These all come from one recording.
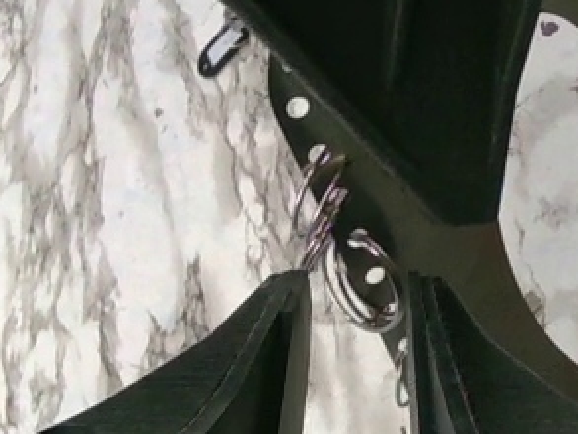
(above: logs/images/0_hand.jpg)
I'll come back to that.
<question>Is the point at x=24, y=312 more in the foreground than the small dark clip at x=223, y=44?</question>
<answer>no</answer>
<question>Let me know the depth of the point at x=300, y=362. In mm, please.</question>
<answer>It's 136 mm away.</answer>
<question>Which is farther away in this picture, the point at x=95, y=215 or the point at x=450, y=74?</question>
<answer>It's the point at x=95, y=215.</answer>
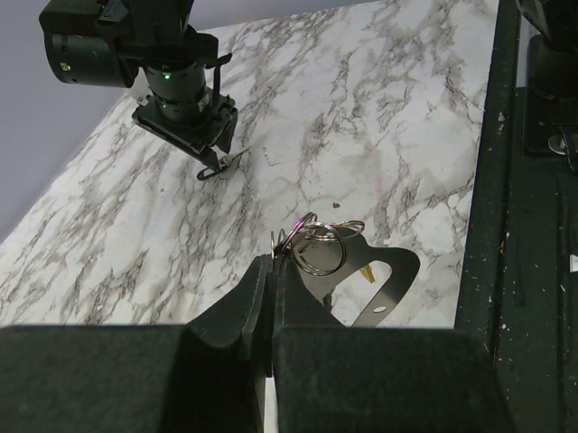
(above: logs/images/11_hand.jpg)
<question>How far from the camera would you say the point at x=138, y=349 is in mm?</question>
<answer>Roughly 33 mm from the viewpoint.</answer>
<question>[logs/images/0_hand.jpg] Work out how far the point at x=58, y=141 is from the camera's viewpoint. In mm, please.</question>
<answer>About 606 mm from the camera.</answer>
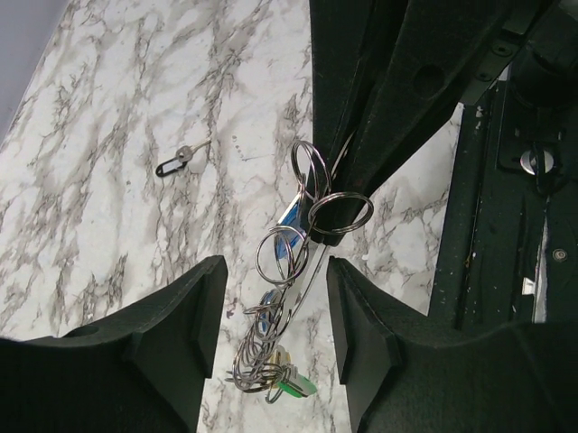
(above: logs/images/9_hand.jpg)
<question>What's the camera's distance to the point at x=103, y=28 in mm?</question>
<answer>I'd say 609 mm.</answer>
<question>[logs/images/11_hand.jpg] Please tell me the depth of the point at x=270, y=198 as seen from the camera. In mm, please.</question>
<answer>About 449 mm from the camera.</answer>
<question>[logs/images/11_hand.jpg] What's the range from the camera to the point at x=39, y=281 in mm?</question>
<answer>I'd say 509 mm.</answer>
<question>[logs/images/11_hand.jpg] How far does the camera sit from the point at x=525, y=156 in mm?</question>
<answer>The camera is 365 mm from the point at x=525, y=156.</answer>
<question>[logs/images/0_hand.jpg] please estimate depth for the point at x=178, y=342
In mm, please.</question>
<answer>I'd say 503 mm.</answer>
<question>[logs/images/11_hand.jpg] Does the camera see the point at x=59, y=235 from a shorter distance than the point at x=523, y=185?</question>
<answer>no</answer>
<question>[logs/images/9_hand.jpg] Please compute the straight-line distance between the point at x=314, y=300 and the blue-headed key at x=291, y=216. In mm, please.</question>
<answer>That's roughly 260 mm.</answer>
